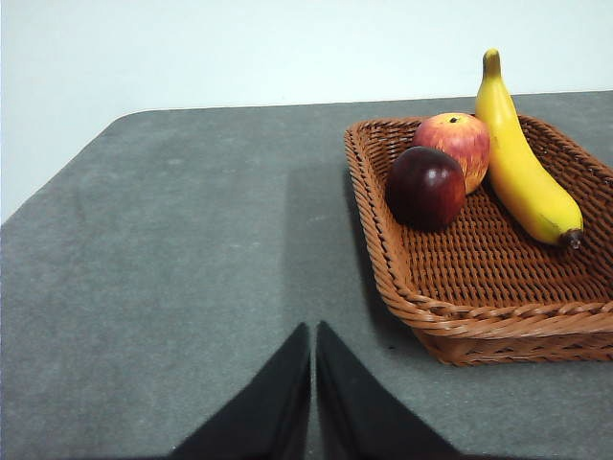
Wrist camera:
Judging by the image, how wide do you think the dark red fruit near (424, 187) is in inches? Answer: Probably around 2.4 in.
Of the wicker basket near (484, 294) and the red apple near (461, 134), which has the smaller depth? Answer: Should be the wicker basket.
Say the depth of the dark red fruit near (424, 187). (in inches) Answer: About 13.0 in.
